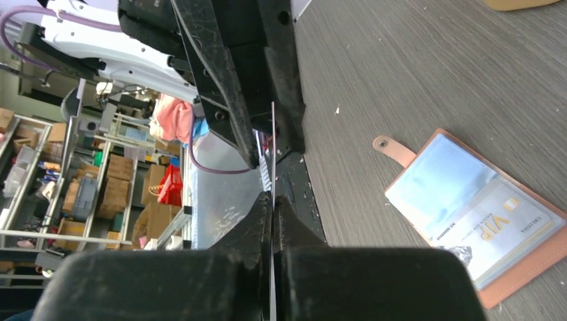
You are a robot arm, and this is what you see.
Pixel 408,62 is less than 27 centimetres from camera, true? Nope
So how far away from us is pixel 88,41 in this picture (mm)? 343 millimetres
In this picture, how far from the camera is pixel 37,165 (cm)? 345.5 centimetres
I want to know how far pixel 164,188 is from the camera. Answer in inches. 135.6 inches
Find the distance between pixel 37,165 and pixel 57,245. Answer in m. 1.032 metres
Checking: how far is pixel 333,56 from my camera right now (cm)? 53.7 centimetres
